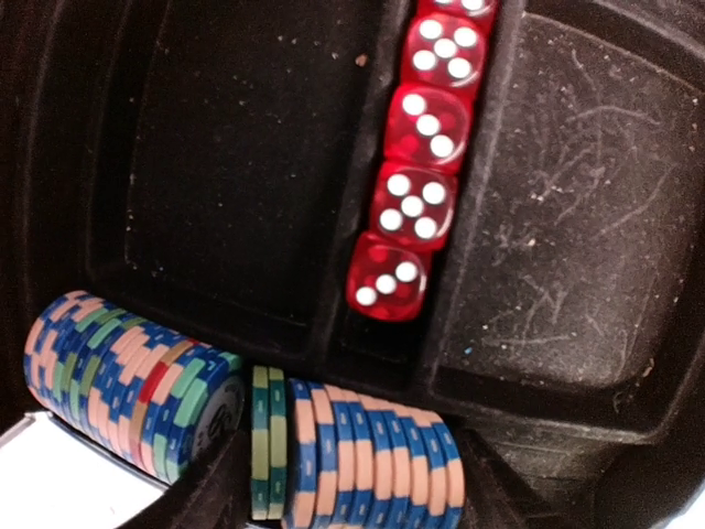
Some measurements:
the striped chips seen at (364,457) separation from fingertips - 29 mm.
